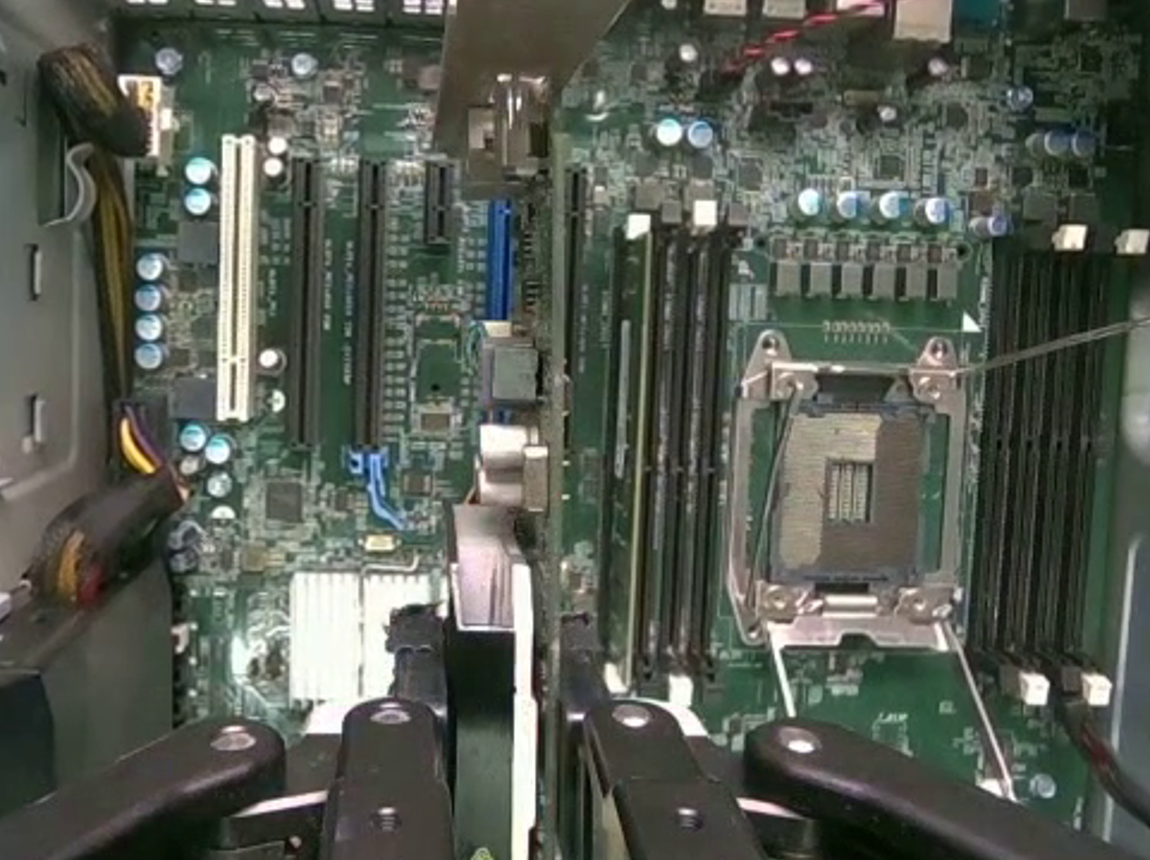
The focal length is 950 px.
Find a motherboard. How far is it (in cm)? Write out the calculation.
Position in the image: (809, 228)
Opposite edges: (137, 367), (1109, 405)
Span in pixels = √((1109 - 137)² + (405 - 367)²) = 973 px
Actual span ≈ 31.2 cm
Distance from the camera = focal length · actual span / span in pixels = 950 · 31.2 / 973 = 30.5 cm
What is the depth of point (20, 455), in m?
0.23
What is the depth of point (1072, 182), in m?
0.30
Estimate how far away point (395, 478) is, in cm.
30.0
